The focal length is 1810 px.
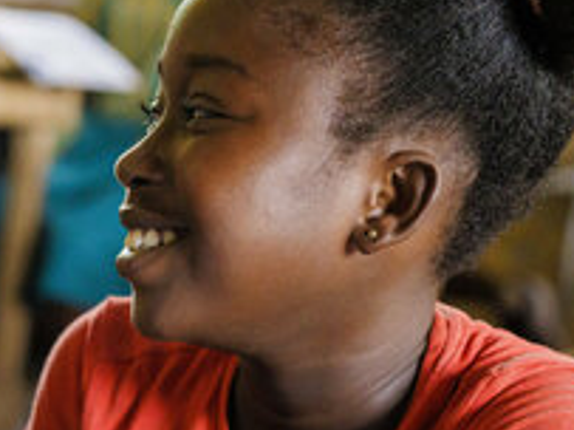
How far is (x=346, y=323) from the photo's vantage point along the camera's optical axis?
1148mm

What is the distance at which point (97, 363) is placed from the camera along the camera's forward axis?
125cm

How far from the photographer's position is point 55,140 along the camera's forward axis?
430 cm

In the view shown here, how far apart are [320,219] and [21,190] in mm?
3187

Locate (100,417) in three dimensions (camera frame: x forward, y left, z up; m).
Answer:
(1.23, 0.13, -0.14)

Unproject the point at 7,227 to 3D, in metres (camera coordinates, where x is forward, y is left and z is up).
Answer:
(4.30, 0.67, -0.03)

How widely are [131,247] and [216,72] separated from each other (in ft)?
0.41

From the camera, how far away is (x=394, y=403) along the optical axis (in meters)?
1.17

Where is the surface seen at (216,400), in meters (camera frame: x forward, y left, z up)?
(1.23, 0.05, -0.13)

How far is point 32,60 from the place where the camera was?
3618 mm

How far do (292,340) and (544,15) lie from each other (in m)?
0.26

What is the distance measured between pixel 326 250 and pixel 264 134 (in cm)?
8

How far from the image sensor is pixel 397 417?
1167mm

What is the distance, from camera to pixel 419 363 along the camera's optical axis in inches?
46.4

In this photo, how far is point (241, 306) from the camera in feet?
3.65

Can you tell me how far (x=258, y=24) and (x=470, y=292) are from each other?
3.00 meters

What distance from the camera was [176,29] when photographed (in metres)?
1.16

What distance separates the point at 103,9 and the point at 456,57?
10.9 feet
